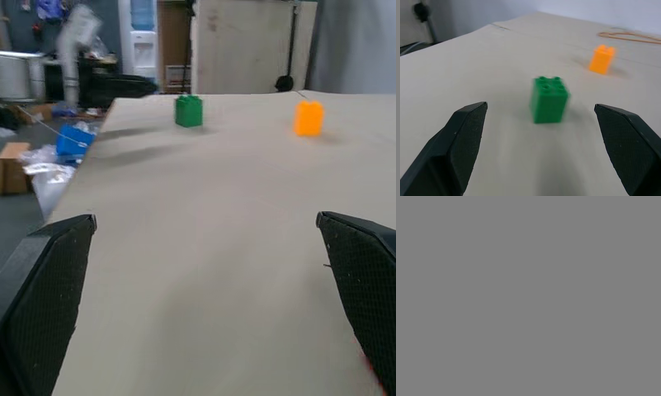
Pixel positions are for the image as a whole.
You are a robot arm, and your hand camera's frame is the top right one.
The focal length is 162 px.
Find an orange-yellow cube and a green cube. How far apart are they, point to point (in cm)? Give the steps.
Orange-yellow cube: at (601, 59), depth ≈ 25.8 cm
Green cube: at (549, 99), depth ≈ 14.8 cm
Difference across the image ≈ 11.8 cm
Depth difference = 25.8 − 14.8 = 11.0 cm
Total distance = √(difference across the image² + depth difference²) = √(11.8² + 11.0²) = 16.1 cm
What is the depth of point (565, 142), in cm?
14.0
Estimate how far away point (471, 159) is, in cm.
7.6
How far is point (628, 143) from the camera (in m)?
0.070
